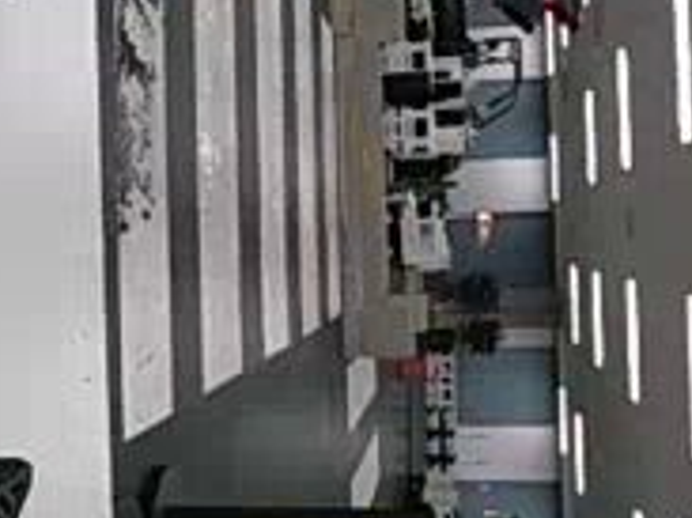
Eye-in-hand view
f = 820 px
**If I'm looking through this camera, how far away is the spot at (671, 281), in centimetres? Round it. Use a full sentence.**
Relative to the camera, the spot at (671, 281) sits at a depth of 695 cm.

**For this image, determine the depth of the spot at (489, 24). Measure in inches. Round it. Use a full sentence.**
In this image, the depth of the spot at (489, 24) is roughly 475 in.

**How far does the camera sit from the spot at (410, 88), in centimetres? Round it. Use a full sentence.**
The spot at (410, 88) appears at a camera distance of 927 cm.

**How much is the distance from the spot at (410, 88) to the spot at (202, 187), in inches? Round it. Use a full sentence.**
Taking depth into account, the spot at (410, 88) and the spot at (202, 187) are 253 in apart.

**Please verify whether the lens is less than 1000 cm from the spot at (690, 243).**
yes

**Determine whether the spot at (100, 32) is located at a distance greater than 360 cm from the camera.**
no

